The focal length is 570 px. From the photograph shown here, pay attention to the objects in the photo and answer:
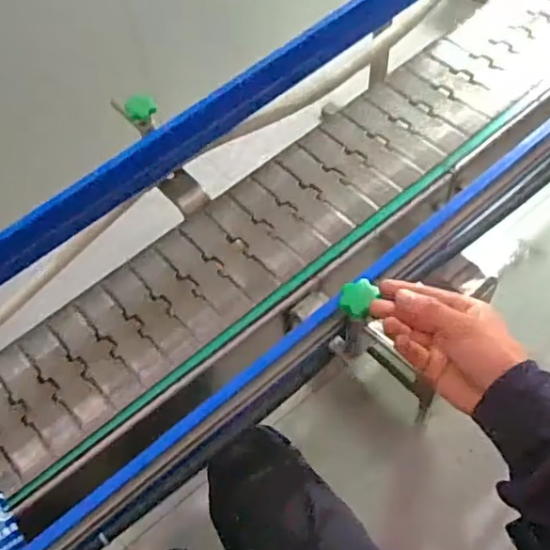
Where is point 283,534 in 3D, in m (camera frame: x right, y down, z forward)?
(0.009, 0.277, 0.577)

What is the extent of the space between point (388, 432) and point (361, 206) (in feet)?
2.28

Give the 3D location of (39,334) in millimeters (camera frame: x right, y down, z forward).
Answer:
(-272, 69, 644)

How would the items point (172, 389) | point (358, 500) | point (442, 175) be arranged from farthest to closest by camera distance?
point (358, 500), point (442, 175), point (172, 389)

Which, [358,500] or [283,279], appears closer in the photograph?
[283,279]

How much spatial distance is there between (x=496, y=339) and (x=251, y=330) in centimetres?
27.6

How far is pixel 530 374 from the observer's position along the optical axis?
0.43m

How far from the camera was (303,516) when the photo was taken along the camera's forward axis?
1.870 feet

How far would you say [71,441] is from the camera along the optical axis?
1.863 ft

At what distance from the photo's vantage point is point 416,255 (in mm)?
599

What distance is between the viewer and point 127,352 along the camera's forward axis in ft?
2.05

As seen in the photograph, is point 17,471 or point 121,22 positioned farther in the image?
point 121,22

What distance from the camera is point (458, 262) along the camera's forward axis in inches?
33.18

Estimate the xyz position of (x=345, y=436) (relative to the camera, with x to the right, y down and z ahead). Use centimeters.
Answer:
(16.0, 36.9, 127.3)

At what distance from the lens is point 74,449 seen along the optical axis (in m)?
0.56

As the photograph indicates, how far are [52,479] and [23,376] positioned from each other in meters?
0.13

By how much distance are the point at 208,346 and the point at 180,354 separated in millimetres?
33

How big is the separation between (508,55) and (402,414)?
0.72 m

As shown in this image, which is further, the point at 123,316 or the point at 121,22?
the point at 121,22

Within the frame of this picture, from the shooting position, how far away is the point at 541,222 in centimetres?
173.2

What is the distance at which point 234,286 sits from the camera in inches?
26.13

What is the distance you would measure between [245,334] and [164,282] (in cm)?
11.6

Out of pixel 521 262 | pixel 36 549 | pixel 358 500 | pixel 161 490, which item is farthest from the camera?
pixel 521 262
